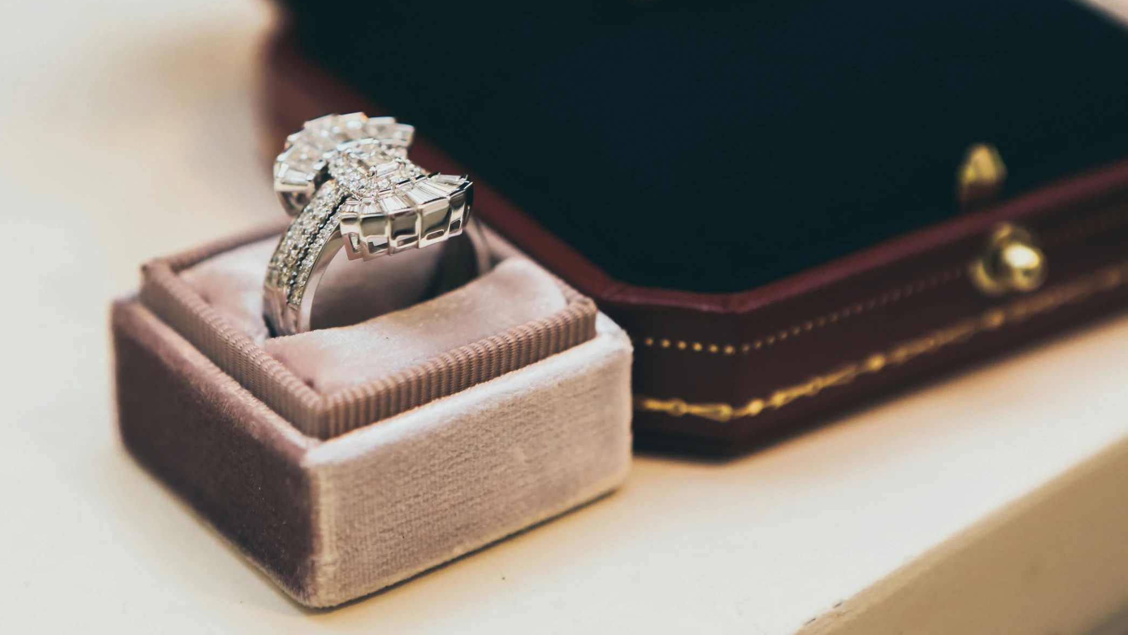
How much distance separates the camera from the blush velvet ring box at (368,414) in inches?
About 8.6 in
How wide should I open the fingers to get around the diamond ring in inches?
About 0.8 in
How far is it from the blush velvet ring box at (368,414) over to the diamond ring at (363,223) in inches?
About 0.7 in
Quick question, how long is the blush velvet ring box at (368,414) in inches?
About 2.0 in
Let me know the depth of the diamond ring. Use inches.
About 8.8 in
